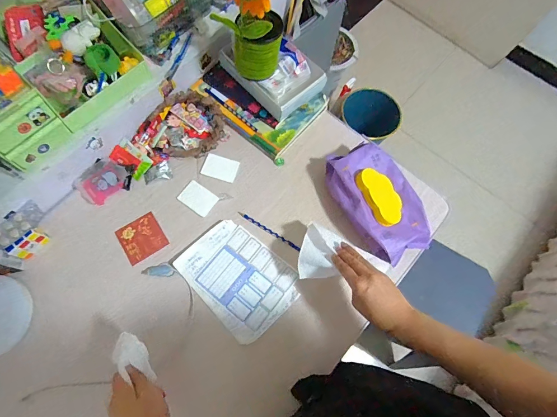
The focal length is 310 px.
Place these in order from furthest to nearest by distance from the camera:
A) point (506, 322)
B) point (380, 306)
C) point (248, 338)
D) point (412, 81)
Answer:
point (412, 81) → point (506, 322) → point (248, 338) → point (380, 306)

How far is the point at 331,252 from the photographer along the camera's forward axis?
55.7 centimetres

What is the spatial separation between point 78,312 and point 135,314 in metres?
0.109

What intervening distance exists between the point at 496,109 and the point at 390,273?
165.1cm

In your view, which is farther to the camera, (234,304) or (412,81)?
(412,81)

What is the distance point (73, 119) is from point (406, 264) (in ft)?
2.198

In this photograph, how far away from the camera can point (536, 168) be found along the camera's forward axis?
1.618m

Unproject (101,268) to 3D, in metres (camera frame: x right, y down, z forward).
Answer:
(-0.338, 0.115, 0.565)

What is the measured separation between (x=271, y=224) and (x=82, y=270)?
0.373 metres

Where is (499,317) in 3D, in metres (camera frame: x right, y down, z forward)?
(0.887, 0.445, 1.378)

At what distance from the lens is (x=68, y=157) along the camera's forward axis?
547 mm

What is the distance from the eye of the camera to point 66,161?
1.801 ft

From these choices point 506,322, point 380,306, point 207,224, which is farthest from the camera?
point 506,322

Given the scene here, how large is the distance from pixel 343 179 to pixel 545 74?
1900mm

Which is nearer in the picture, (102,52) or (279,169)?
(102,52)

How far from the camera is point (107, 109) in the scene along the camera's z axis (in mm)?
547

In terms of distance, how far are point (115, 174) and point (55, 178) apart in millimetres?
105

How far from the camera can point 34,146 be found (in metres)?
0.473

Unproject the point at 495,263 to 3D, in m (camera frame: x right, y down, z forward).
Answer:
(0.999, 0.257, 1.578)

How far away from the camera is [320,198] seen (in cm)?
66.3

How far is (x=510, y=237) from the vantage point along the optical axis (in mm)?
1577

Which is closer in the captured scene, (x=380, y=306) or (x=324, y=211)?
(x=380, y=306)

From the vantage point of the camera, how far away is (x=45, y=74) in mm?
487
